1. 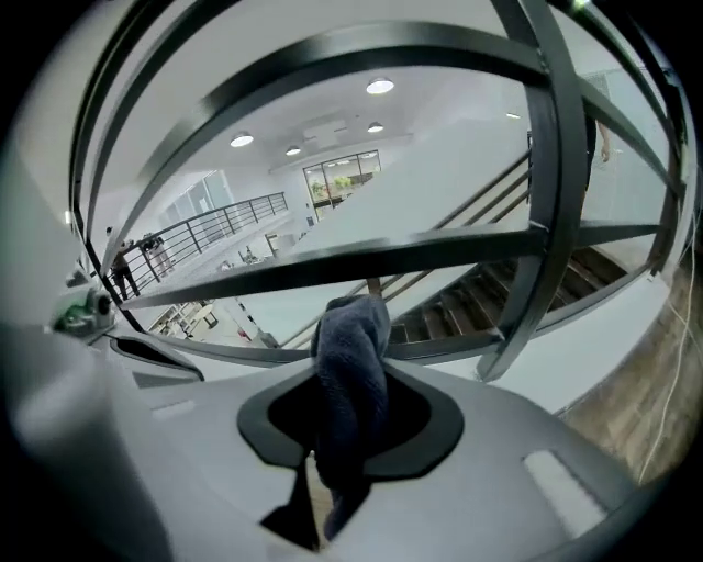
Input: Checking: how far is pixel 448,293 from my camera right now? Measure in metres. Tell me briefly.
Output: Depth: 1.69 meters.
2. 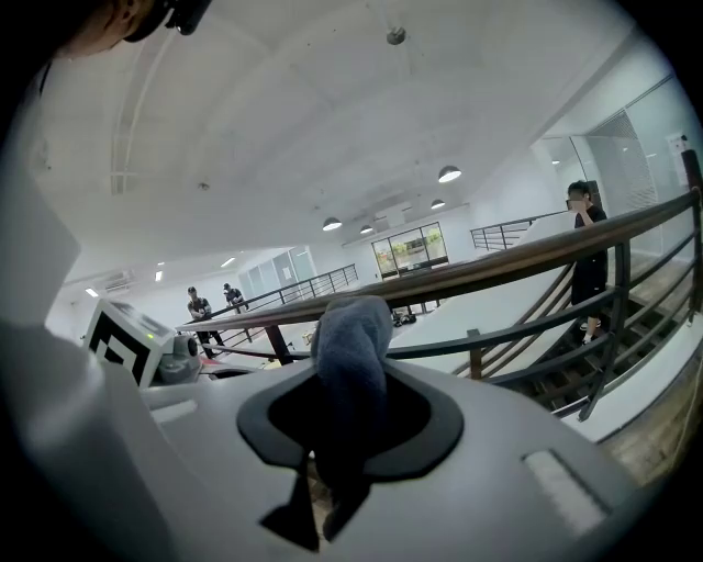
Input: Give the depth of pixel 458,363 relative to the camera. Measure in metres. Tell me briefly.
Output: It's about 1.73 meters away.
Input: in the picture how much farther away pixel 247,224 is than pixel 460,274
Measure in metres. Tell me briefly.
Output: About 3.05 meters further away.
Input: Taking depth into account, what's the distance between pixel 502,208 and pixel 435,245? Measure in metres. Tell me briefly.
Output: Estimated: 3.88 meters.
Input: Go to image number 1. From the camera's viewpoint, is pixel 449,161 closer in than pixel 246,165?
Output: Yes
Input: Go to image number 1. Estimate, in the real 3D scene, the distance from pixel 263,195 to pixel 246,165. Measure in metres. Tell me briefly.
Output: Straight line: 1.39 meters.
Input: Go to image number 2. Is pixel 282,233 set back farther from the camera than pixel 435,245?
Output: No
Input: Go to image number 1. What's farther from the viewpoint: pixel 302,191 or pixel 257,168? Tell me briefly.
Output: Pixel 302,191, it's more distant.
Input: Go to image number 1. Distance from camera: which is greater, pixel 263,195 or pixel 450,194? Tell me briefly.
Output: Pixel 263,195 is the farther one.
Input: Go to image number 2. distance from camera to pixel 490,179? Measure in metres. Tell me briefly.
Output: The depth is 3.20 meters.
